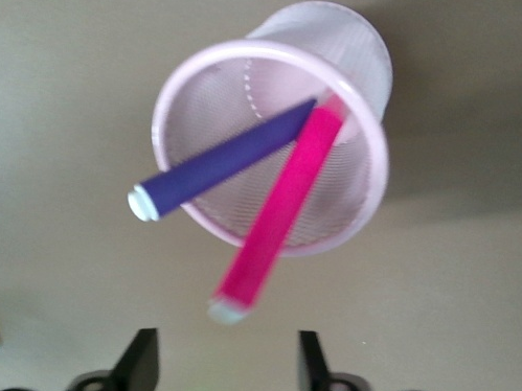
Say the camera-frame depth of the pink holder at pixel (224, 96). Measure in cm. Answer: 17.0 cm
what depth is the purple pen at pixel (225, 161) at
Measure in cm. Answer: 14.2 cm
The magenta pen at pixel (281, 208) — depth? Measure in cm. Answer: 14.1 cm
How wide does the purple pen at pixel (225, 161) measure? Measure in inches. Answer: 0.5 in
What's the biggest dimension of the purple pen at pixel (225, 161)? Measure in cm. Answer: 7.2 cm
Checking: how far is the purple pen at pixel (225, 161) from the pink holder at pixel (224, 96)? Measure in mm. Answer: 42 mm
